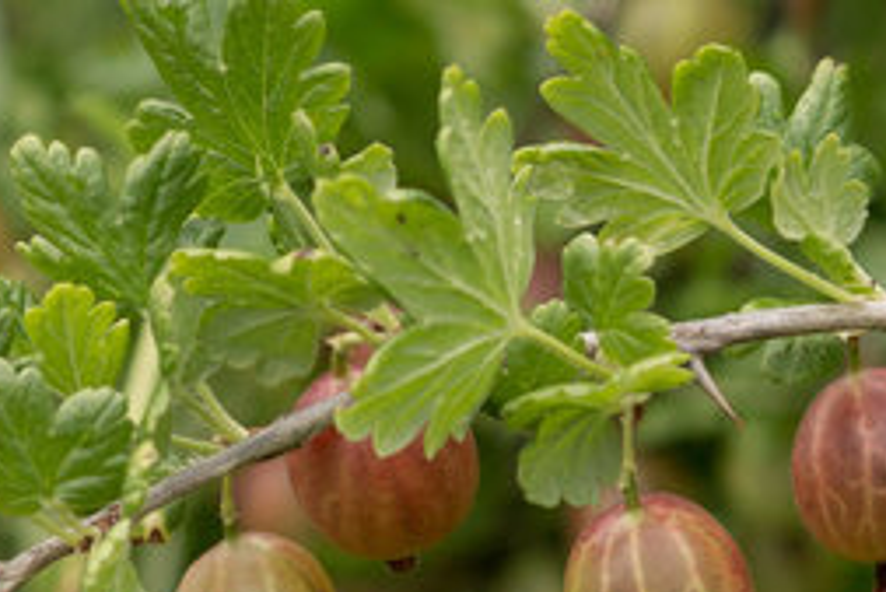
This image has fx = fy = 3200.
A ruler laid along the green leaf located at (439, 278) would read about 36 millimetres.
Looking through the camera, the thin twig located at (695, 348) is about 329 millimetres away.
